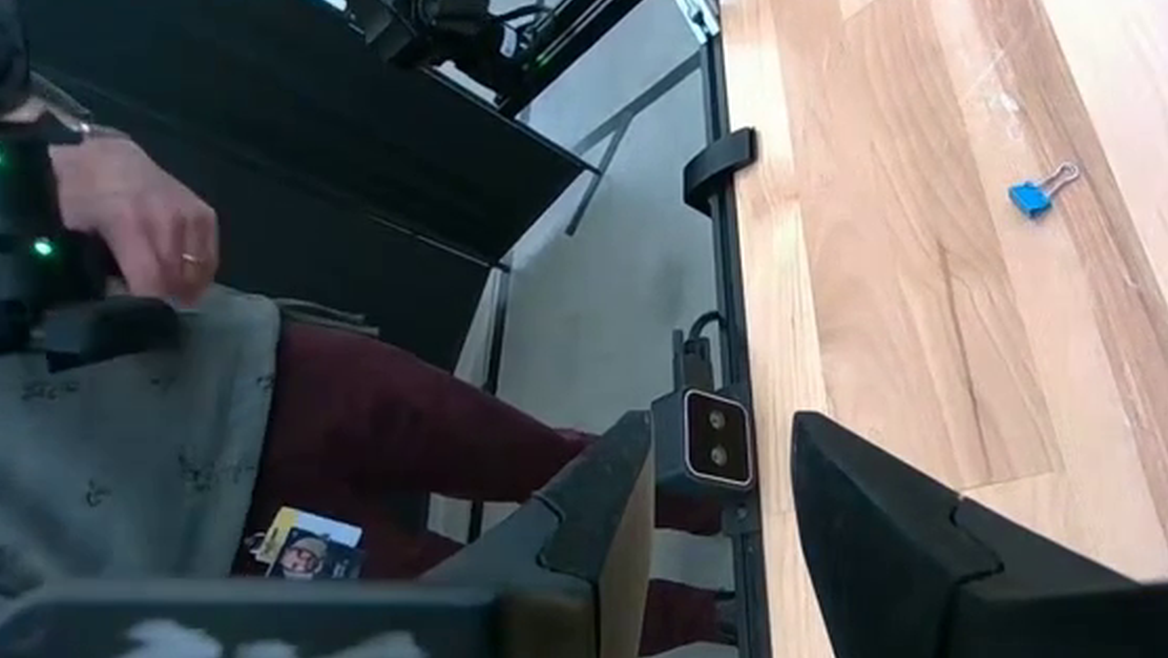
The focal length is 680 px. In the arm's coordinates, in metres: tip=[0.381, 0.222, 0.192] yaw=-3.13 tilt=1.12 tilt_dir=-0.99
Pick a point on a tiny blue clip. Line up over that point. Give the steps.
Tiny blue clip: pixel (1040, 190)
Spot straight below the gripper: (1121, 568)
Offset right in the image ≈ 0.015 m (as if seen from straight overhead; perspective puts the point's pixel left of the landing spot)
Offset up in the image ≈ 0.148 m
Image right, in the arm's axes = (cos(yaw), sin(yaw)) = (cos(-3.13), sin(-3.13)) = (-1.000, -0.012)
Image up, in the arm's axes = (-sin(yaw), cos(yaw)) = (0.012, -1.000)
Move = offset right × image right + offset up × image up = 0.015 × (-1.000, -0.012) + 0.148 × (0.012, -1.000) = (-0.013, -0.148) m
Target = tip + move = (0.381, 0.222) + (-0.013, -0.148) = (0.368, 0.074) m
Length of the move = √((-0.013)² + (-0.148)²) = 0.149 m
Lined up before moving (within 0.02 m)? 0.149 ≥ 0.02, so no
